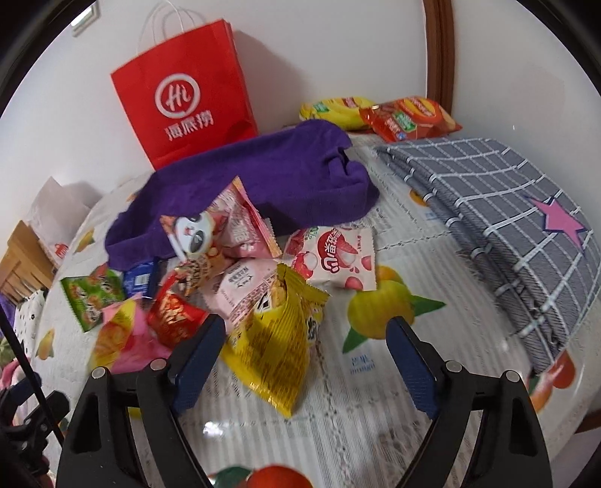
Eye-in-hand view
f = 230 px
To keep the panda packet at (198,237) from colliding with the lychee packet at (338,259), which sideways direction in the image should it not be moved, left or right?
right
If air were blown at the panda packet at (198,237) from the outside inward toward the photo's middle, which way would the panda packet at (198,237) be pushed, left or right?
right
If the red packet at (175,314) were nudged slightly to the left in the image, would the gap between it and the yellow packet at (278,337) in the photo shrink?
no
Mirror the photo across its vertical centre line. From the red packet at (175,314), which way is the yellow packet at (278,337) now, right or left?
left
